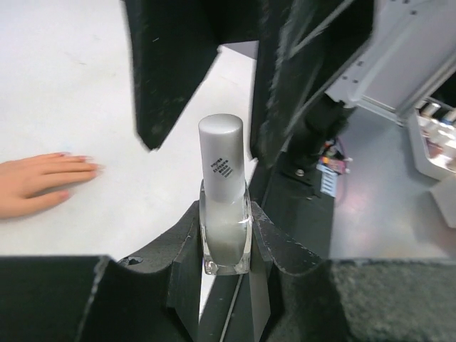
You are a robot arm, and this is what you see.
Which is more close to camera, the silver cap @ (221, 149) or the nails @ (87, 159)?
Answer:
silver cap
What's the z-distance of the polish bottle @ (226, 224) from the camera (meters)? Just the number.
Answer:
0.116
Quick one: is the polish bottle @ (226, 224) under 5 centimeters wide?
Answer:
yes
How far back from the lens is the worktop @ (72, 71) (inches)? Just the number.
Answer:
21.9
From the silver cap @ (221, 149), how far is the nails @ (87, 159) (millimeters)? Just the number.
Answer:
423
